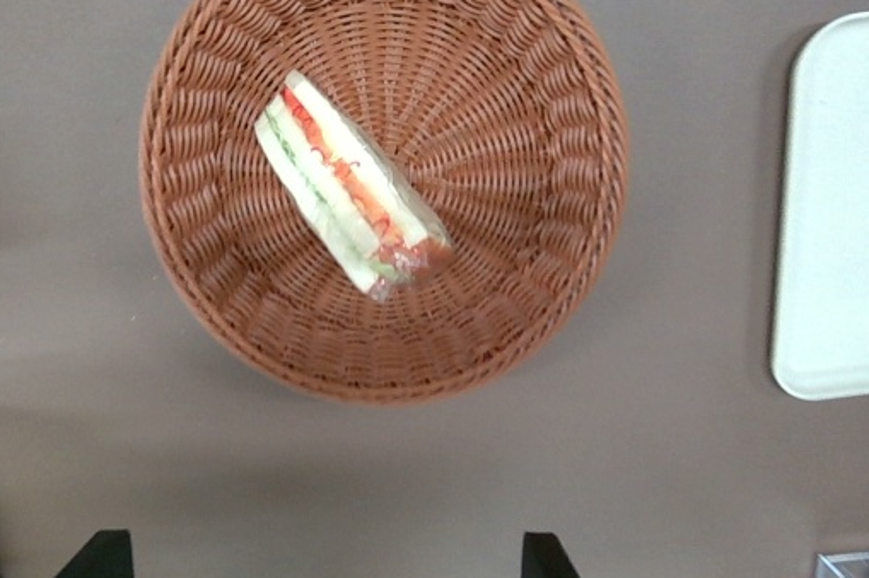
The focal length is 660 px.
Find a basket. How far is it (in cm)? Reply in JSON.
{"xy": [516, 80], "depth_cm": 42.3}
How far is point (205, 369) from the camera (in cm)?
50.1
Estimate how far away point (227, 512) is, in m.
0.55
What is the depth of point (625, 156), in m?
0.39
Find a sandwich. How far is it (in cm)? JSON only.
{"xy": [350, 184], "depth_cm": 35.8}
